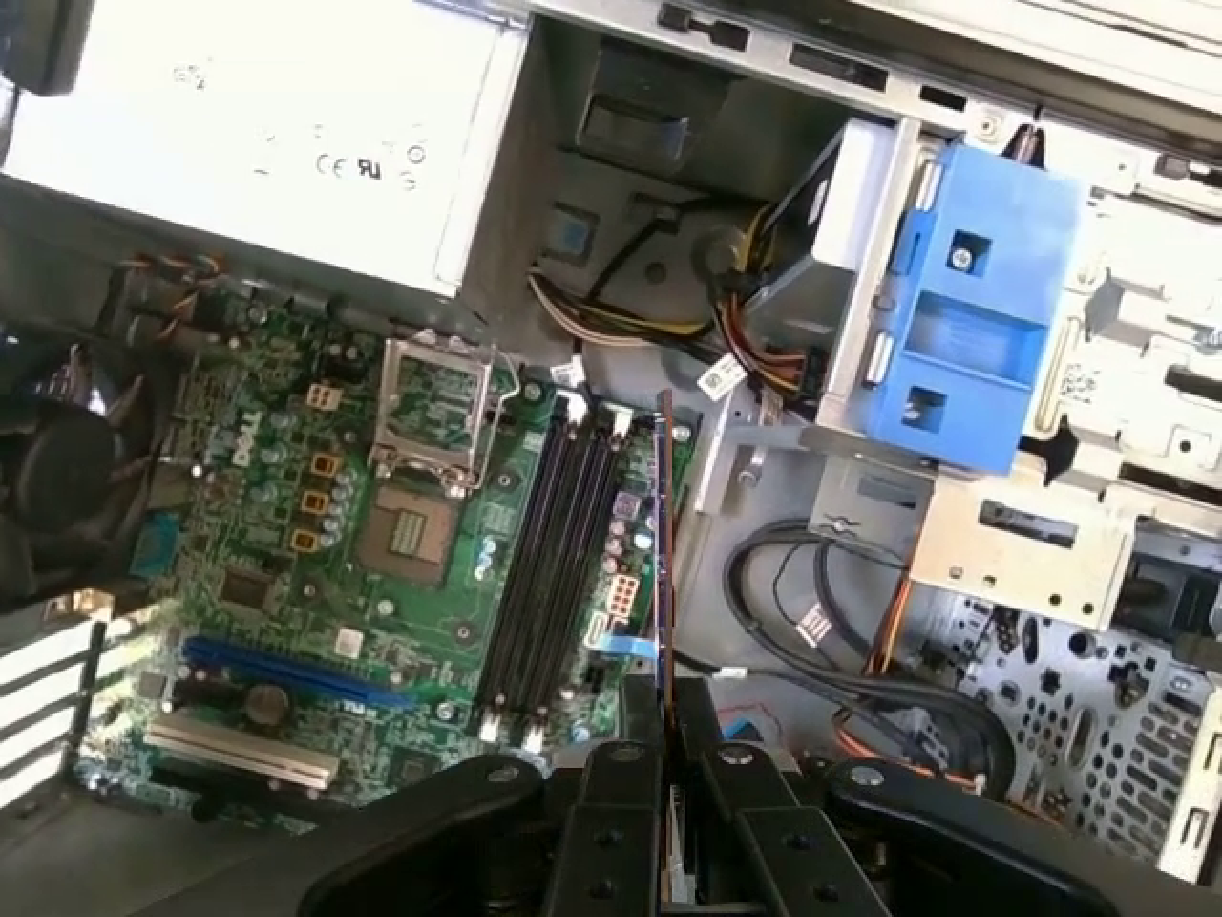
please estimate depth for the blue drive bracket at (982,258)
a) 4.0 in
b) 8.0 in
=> b
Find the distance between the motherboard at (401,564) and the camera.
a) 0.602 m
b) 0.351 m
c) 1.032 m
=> b
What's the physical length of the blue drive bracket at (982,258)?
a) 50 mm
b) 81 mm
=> b
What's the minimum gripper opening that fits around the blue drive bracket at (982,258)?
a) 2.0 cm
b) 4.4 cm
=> b
